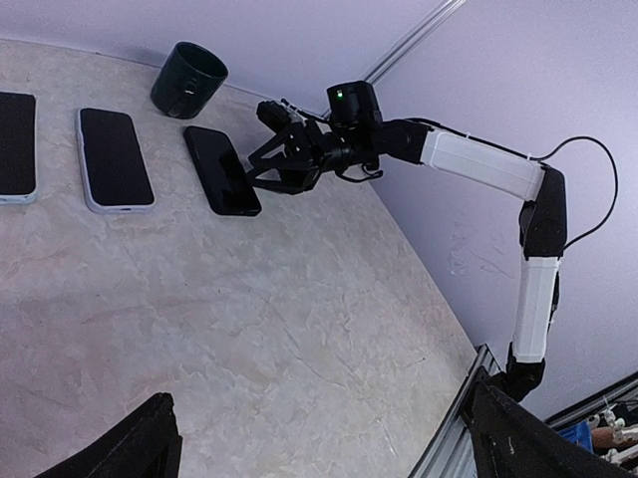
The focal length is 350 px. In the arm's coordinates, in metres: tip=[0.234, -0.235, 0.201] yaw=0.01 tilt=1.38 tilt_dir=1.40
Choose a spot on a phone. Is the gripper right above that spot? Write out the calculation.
Phone: pixel (116, 179)
Spot straight below the gripper: (141, 470)
Offset right in the picture ≈ -0.116 m
Offset up in the picture ≈ 0.237 m
Picture right, in the arm's axes = (cos(yaw), sin(yaw)) = (cos(0.01), sin(0.01)) = (1.000, 0.010)
Picture up, in the arm's axes = (-sin(yaw), cos(yaw)) = (-0.010, 1.000)
Move = offset right × picture right + offset up × picture up = -0.116 × (1.000, 0.010) + 0.237 × (-0.010, 1.000) = (-0.118, 0.236) m
Target = tip + move = (0.234, -0.235) + (-0.118, 0.236) = (0.116, 0.001) m
Length of the move = √((-0.118)² + 0.236²) = 0.264 m
Lined up (within 0.02 m)? 0.264 ≥ 0.02, so no
